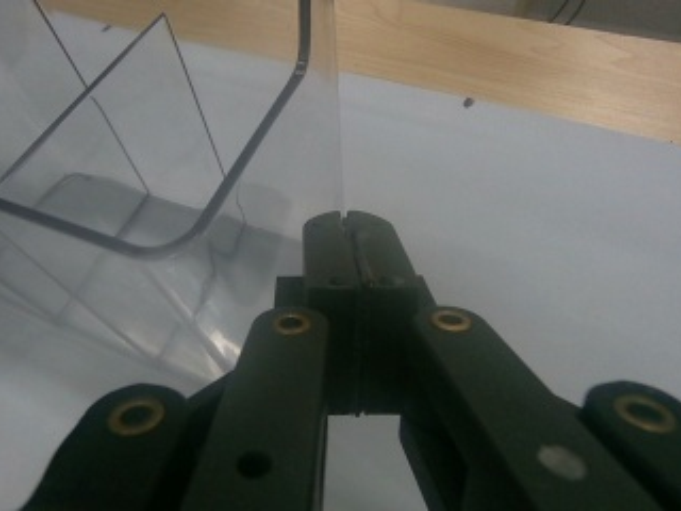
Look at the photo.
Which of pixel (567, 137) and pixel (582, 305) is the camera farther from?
pixel (567, 137)

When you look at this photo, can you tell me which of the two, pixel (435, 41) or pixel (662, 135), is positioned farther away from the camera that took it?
pixel (435, 41)

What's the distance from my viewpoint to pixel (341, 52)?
roughly 254 mm

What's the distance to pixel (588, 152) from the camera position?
roughly 180 mm

